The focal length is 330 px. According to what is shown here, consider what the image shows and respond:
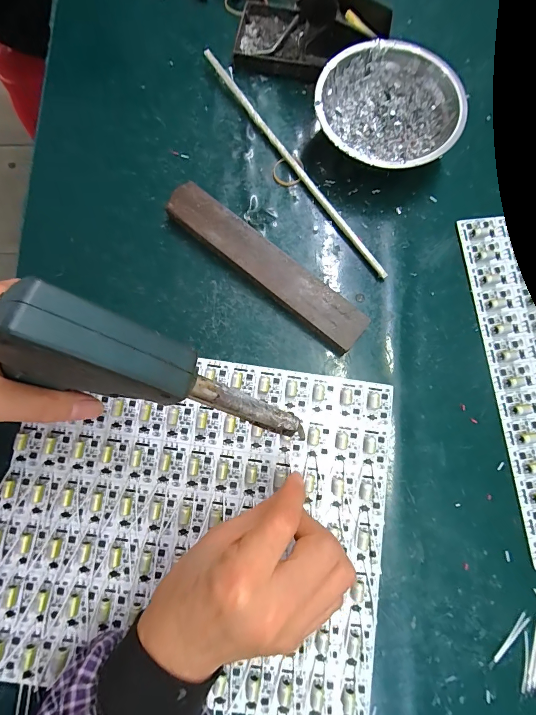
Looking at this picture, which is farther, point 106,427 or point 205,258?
point 205,258

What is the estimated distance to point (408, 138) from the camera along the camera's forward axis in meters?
0.307

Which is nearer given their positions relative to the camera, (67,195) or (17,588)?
(17,588)

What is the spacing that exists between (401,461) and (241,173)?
28.7 centimetres

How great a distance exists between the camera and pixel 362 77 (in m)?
0.298

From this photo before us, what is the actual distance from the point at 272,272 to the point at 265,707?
31.7cm

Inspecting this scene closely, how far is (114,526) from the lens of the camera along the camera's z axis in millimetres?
249

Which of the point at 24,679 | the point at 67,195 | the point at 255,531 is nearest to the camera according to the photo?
the point at 255,531

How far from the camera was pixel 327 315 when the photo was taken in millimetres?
268

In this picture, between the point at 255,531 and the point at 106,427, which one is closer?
the point at 255,531

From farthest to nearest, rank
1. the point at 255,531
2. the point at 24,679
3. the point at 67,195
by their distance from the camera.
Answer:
the point at 67,195
the point at 24,679
the point at 255,531

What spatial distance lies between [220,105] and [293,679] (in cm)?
47.7

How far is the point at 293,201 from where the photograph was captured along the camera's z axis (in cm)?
29.9

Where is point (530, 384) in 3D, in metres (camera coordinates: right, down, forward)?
(0.216, 0.022, 0.271)

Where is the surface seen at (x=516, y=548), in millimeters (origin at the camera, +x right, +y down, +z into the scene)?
(190, 146, 253)

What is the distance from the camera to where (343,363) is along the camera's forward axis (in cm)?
27.5

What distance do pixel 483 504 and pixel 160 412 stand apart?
0.264m

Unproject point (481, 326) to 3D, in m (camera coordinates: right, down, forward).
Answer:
(0.183, -0.027, 0.282)

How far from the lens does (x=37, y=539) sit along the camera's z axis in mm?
247

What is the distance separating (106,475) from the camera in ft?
0.840

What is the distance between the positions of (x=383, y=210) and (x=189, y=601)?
12.84 inches

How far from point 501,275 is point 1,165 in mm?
1569

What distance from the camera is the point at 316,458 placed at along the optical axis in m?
0.260
